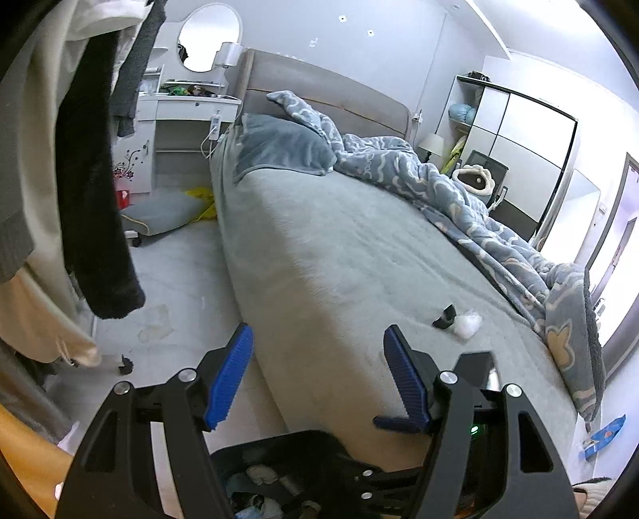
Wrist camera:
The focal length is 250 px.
Is the camera more than 70 centimetres away from the white crumpled tissue seen at (466, 324)?
=> no
Is the grey bed seen at (340, 248) set back farther from the camera than the bin seen at (280, 443)?
=> yes
What distance separates the grey bed seen at (340, 248) from the white dresser seen at (180, 115) (centimetres)? No need to be exact. Number only.
=> 125
The small black scrap seen at (444, 316) is it farther from camera than the grey cushion seen at (168, 214)?
=> no
Tell me which of pixel (414, 79) and the white dresser seen at (180, 115) is more distant from the lens.
=> pixel (414, 79)
